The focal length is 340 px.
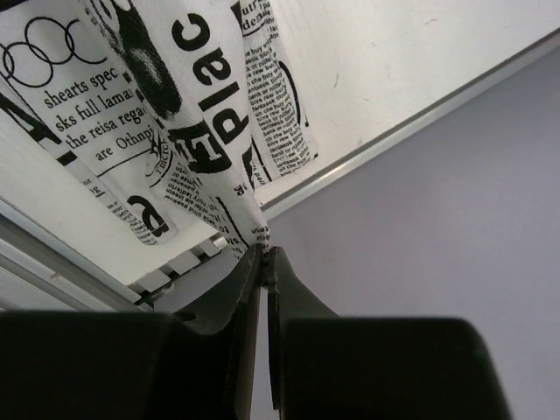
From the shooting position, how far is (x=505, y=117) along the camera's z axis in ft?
0.84

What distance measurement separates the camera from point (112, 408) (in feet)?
0.09

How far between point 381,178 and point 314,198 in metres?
0.06

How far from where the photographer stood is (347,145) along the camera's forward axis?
23.7 centimetres

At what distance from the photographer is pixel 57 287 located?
236 mm

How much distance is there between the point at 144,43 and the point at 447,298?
0.23m

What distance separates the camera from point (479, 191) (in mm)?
249

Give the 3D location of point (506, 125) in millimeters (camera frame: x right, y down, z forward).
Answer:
(170, -68, 255)

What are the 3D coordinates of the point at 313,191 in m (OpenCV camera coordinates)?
(0.027, -0.019, 0.277)

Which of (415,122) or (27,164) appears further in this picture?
(415,122)

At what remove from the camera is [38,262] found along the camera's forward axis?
22.0 cm

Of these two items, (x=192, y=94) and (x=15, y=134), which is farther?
(x=15, y=134)

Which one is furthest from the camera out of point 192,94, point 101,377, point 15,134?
point 15,134

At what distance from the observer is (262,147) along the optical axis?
20.1 centimetres

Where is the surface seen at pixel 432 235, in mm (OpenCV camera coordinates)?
(112, 15, 251)

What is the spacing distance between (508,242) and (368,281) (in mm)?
98

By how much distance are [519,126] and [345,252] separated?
16.0cm

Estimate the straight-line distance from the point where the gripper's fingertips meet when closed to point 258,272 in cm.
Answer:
3.9

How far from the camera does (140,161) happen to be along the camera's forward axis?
0.648 feet

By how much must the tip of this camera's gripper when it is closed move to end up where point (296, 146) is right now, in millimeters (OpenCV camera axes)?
(16, -57, 55)

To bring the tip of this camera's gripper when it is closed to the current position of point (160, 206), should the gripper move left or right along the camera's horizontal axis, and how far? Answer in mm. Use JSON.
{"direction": "left", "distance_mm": 70}

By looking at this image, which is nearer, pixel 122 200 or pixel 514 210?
pixel 122 200

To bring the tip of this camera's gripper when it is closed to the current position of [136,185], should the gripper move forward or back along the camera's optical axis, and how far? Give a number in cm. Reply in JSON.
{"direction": "forward", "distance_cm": 5.6}

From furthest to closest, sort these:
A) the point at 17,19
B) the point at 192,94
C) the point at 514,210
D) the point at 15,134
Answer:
1. the point at 514,210
2. the point at 15,134
3. the point at 17,19
4. the point at 192,94

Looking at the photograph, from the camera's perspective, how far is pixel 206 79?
0.402ft

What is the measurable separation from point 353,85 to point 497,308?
169mm

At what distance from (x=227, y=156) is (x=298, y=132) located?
80 millimetres
